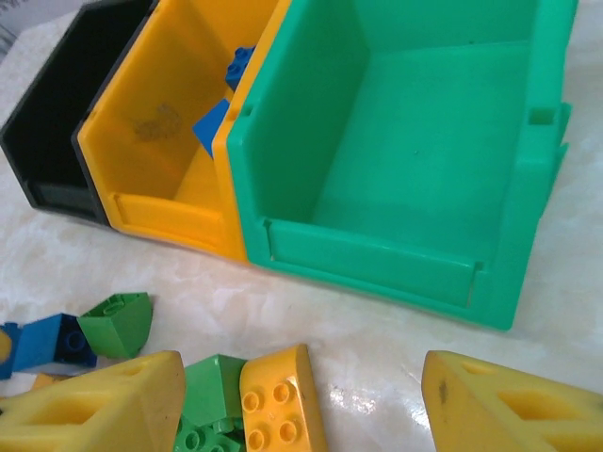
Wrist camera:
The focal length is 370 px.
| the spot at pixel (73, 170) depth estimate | 0.330 meters |
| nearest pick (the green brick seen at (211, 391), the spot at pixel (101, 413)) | the spot at pixel (101, 413) |
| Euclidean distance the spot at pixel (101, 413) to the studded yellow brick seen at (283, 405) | 0.118 meters |
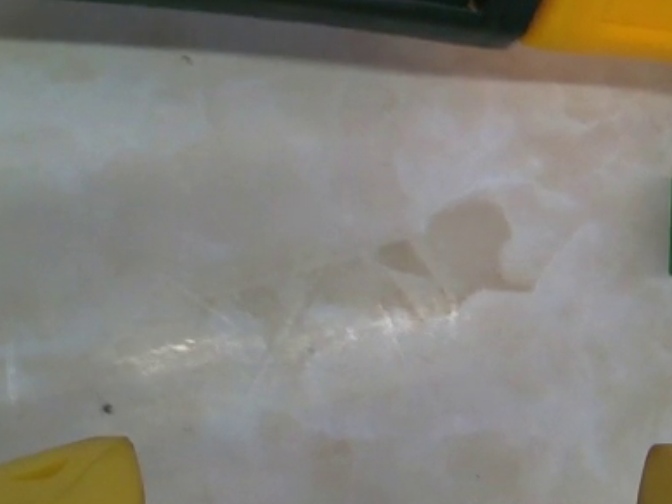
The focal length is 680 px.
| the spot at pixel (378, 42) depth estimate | 0.170 meters |
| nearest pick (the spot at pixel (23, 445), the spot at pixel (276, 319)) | the spot at pixel (23, 445) |
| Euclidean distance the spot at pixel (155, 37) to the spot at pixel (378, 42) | 0.055 meters |
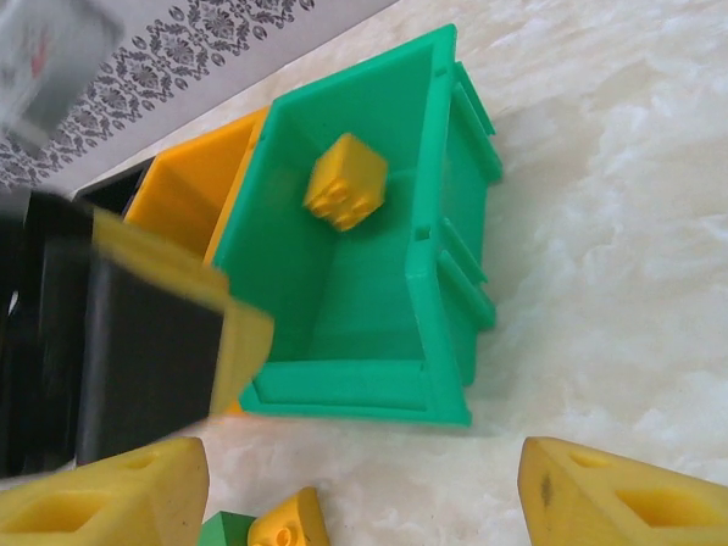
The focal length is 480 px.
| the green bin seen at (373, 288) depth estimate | 0.279 meters |
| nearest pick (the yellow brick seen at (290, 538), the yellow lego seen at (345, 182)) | the yellow brick |
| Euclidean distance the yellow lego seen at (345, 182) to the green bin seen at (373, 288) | 0.062 meters |
